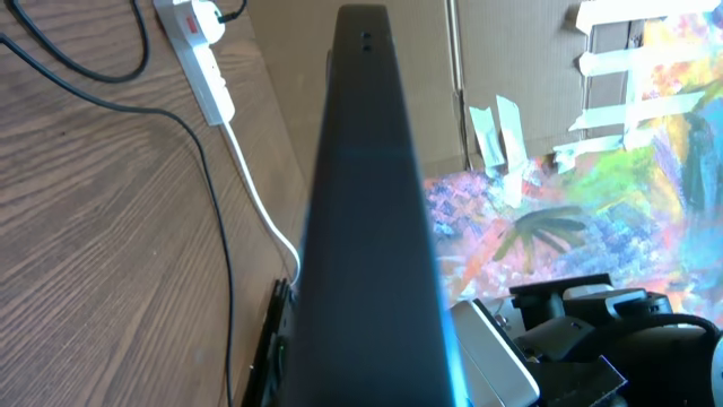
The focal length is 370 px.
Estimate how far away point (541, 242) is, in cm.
112.2
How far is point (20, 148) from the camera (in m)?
0.238
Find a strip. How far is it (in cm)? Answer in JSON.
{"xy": [673, 105], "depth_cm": 95.5}
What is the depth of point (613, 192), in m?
1.060
